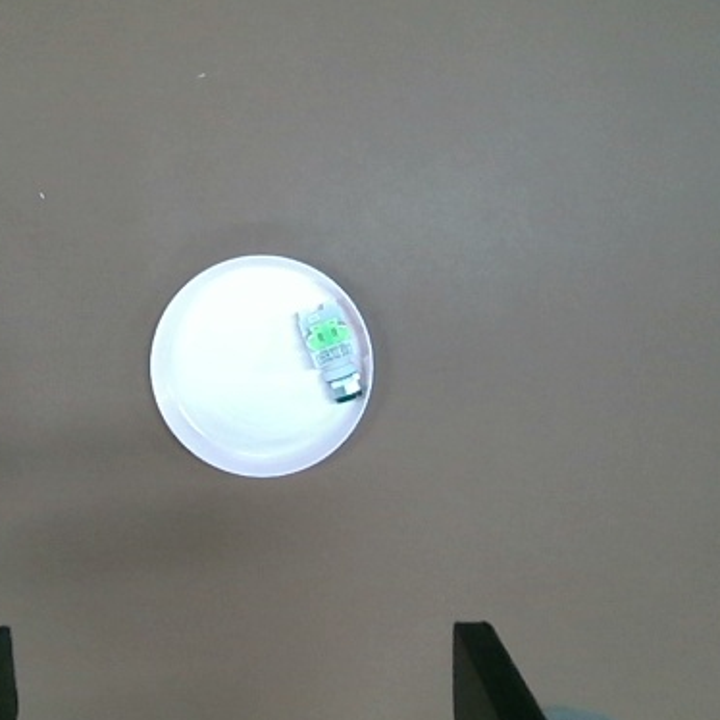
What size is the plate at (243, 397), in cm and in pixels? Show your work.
True span ≈ 18.4 cm
Opposite edges: (151, 366), (372, 366)
Span in the image = 372 - 151 = 221 px
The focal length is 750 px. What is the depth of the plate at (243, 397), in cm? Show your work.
Depth = focal length · true span / span in the image = 750 · 18.4 / 221 = 62.4 cm
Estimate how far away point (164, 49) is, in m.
0.616
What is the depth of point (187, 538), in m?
0.650
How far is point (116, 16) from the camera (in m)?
0.614
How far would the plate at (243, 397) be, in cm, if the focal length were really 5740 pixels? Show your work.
Depth = focal length · true span / span in the image = 5740 · 18.4 / 221 = 477.9 cm
